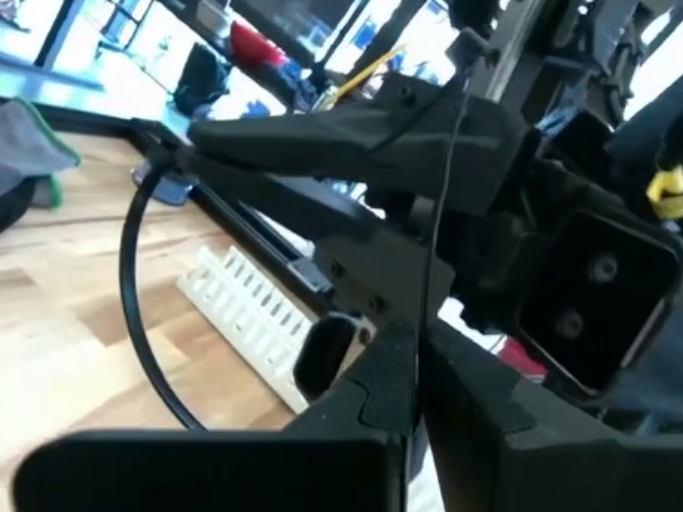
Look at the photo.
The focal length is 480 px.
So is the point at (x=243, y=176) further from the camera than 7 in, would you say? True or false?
False

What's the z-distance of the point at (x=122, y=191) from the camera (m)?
0.550 m

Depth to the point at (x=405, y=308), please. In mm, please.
141 mm

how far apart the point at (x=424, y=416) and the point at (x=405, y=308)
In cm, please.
5.2 cm

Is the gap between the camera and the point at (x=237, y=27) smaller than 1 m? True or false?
False

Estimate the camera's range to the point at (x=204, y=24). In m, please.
2.250 m

